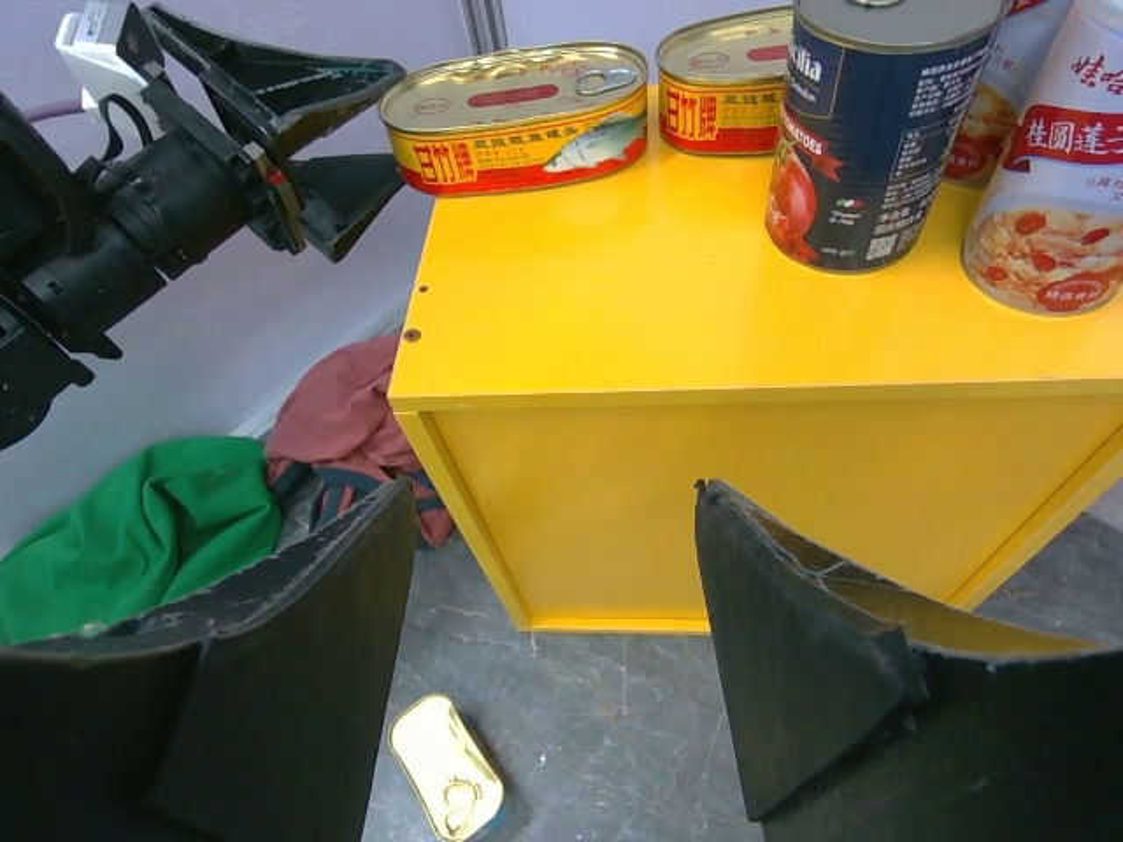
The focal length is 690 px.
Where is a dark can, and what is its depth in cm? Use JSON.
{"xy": [883, 71], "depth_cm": 24.1}
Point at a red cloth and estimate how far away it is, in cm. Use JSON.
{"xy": [337, 421], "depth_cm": 65.3}
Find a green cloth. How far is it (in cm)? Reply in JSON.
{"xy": [185, 516], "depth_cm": 63.5}
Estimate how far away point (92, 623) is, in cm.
60.6
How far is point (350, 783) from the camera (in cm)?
10.3
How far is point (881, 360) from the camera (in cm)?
28.9
